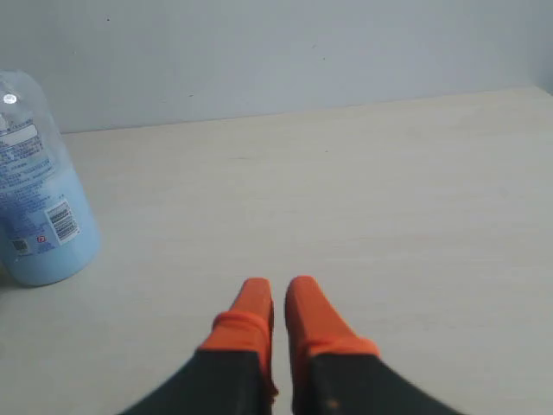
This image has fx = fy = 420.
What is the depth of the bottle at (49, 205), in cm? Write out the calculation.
Real span: about 15.8 cm
Edge pixels: (49, 111), (49, 284)
Apparent span = 284 - 111 = 173 px
Depth = focal length * real span / apparent span = 420 * 15.8 / 173 = 38.4 cm
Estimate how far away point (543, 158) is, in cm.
50.1
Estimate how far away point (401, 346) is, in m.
0.31
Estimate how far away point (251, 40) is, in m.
0.62
